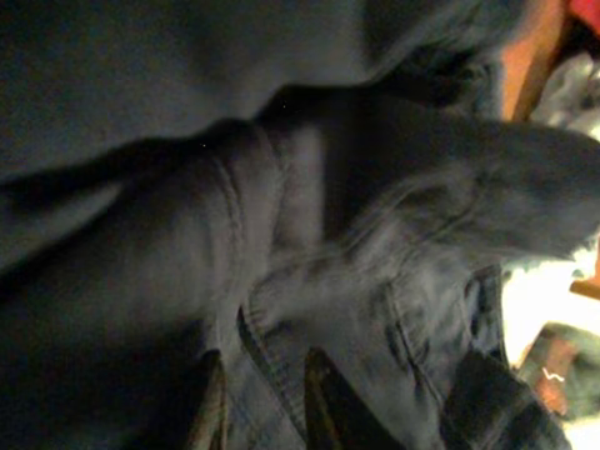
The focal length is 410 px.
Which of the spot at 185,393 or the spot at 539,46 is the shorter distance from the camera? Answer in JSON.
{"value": "spot at 185,393"}

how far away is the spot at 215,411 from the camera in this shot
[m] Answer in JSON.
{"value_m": 0.08}

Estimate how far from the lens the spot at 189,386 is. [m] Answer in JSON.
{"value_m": 0.07}

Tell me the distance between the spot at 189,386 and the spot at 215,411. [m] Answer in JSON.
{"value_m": 0.01}

